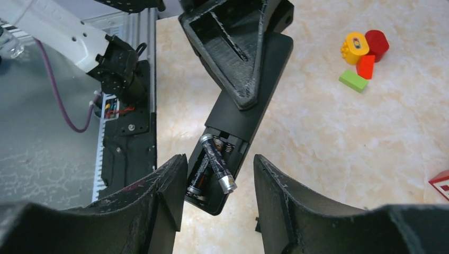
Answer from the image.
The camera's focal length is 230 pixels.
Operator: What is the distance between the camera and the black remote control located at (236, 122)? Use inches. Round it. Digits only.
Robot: 7
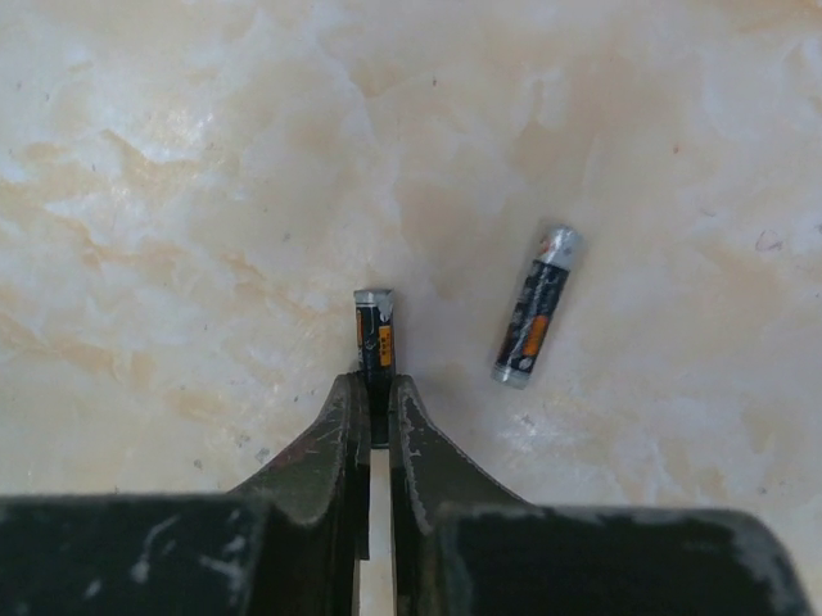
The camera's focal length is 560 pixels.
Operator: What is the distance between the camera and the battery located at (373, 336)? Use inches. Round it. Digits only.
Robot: 6
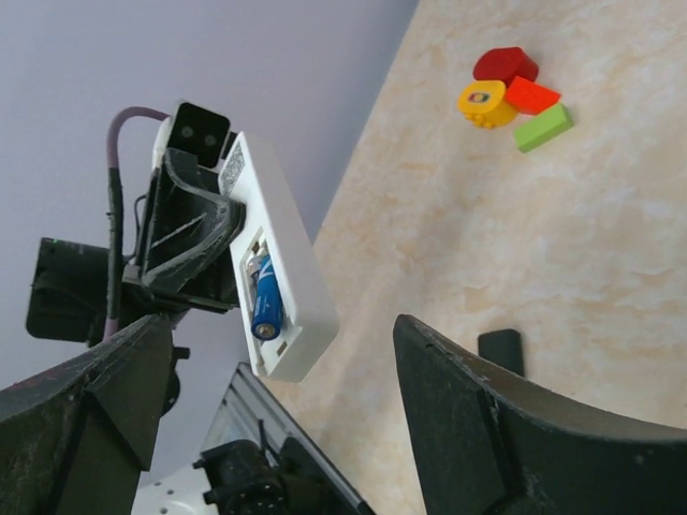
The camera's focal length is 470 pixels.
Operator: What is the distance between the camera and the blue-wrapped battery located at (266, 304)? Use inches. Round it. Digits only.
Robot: 7
